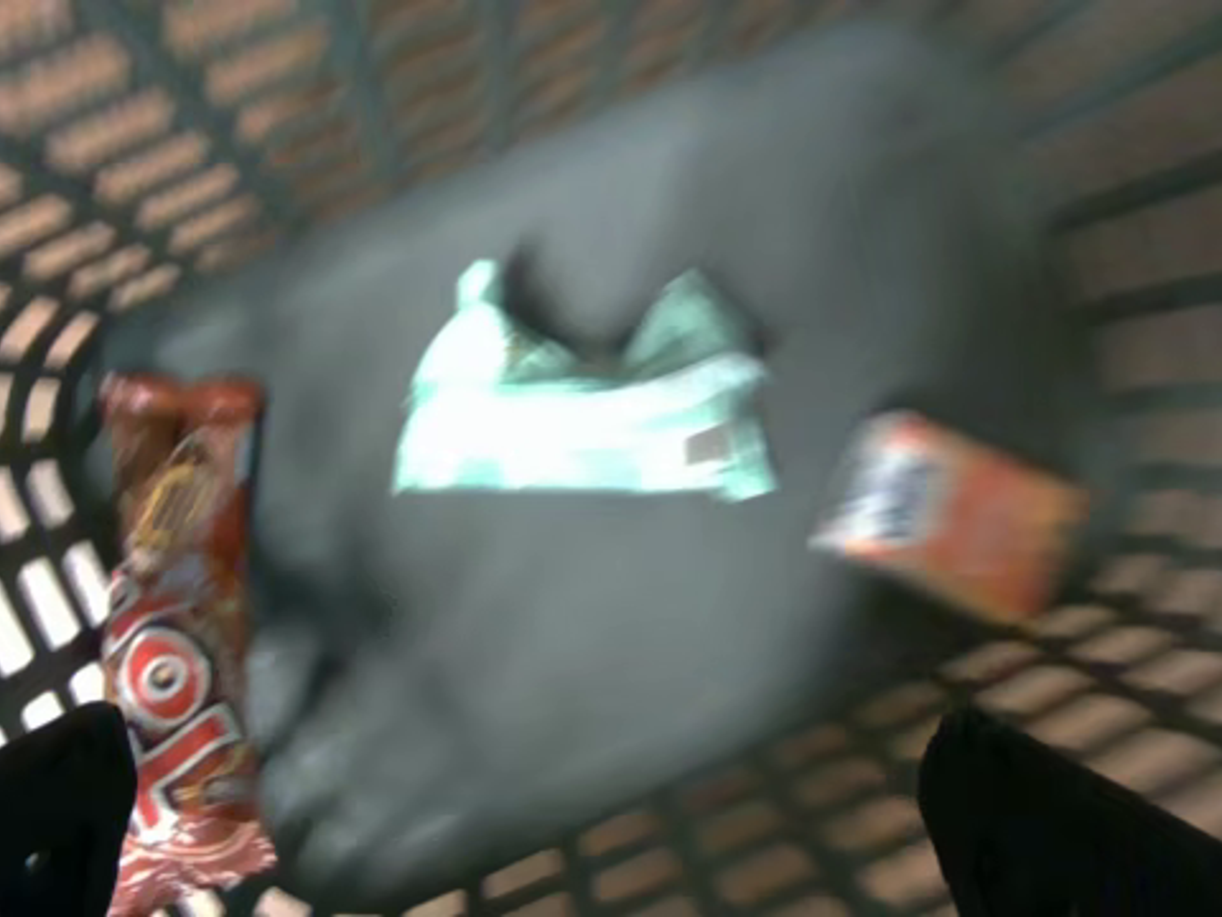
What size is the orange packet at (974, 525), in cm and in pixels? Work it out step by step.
Real span ≈ 7.8 cm
Edge pixels: (848, 473), (1060, 562)
Span in pixels = sqrt((1060 - 848)^2 + (562 - 473)^2) = 230 px
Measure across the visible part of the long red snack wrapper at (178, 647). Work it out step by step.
Real span ≈ 4.1 cm
Edge pixels: (102, 650), (247, 646)
Span in pixels = sqrt((247 - 102)^2 + (650 - 646)^2) = 145 px
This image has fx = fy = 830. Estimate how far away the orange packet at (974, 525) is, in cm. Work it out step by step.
Depth = focal length * real span / span in pixels = 830 * 7.8 / 230 = 28.1 cm
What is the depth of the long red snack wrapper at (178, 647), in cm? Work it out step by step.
Depth = focal length * real span / span in pixels = 830 * 4.1 / 145 = 23.5 cm
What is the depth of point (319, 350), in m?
0.292
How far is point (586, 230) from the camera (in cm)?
29.4
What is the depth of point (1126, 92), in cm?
25.3
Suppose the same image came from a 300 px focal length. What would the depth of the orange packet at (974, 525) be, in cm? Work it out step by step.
Depth = focal length * real span / span in pixels = 300 * 7.8 / 230 = 10.2 cm
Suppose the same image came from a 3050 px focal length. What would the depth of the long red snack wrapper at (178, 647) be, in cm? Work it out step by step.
Depth = focal length * real span / span in pixels = 3050 * 4.1 / 145 = 86.2 cm
